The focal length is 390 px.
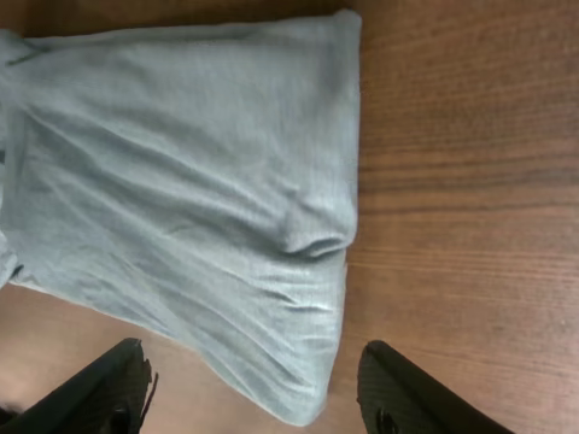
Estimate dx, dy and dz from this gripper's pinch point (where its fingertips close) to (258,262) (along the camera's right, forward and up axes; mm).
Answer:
(-7, 102, 12)

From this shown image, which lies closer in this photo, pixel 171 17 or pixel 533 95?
pixel 533 95

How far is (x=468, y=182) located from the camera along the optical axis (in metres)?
0.162

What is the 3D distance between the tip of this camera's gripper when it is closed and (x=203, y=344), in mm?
165

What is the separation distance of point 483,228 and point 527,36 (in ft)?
0.233

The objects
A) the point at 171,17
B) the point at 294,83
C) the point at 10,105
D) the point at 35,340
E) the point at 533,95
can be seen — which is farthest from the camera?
the point at 35,340

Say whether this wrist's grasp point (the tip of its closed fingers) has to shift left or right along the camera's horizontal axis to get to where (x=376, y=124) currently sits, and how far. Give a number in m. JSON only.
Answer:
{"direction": "right", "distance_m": 0.046}

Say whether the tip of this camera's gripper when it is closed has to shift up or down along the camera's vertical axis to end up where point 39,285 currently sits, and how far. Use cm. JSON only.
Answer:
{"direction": "down", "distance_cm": 2.8}

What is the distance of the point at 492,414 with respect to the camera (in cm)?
19.6

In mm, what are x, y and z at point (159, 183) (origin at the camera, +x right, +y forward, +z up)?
(-72, 210, 18)

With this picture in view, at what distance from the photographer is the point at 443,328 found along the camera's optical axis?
0.190 metres

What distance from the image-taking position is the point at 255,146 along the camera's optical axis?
182mm

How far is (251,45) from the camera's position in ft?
0.554

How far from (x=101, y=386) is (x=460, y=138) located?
0.147 m

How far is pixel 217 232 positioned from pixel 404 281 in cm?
9.5

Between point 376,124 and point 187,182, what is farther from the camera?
point 187,182

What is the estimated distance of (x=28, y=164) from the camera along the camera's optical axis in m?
0.246

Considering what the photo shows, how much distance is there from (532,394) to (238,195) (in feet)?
0.527

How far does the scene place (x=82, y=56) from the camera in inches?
8.06

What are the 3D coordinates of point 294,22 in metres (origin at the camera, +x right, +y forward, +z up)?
(0.002, 0.162, 0.081)

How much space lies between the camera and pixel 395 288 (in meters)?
0.193

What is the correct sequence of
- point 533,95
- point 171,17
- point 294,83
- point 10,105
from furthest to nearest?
point 10,105, point 171,17, point 294,83, point 533,95

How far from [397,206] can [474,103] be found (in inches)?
2.00

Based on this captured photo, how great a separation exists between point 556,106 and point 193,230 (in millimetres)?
165

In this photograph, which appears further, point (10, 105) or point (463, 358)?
point (10, 105)

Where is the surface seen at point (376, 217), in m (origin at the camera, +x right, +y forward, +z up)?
(0.039, 0.184, 0.000)

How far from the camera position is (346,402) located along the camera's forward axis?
0.235 m
